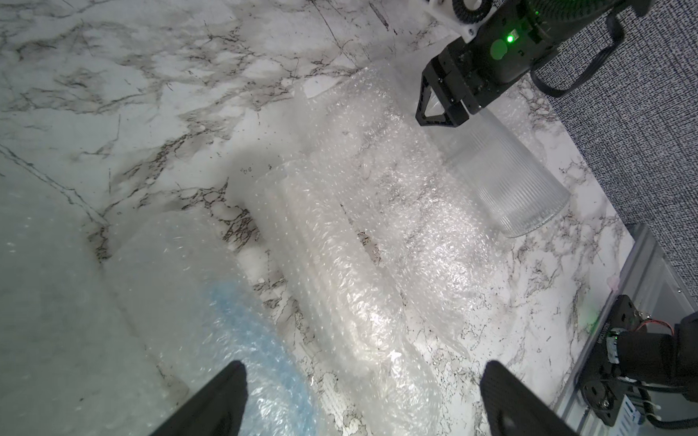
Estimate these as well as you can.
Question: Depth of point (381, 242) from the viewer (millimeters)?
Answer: 293 mm

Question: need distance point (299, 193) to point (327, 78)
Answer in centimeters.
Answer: 18.6 cm

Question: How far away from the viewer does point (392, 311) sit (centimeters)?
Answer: 20.4 cm

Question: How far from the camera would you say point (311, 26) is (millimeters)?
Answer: 339 mm

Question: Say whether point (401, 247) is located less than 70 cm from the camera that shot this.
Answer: Yes

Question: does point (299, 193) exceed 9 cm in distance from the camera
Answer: Yes

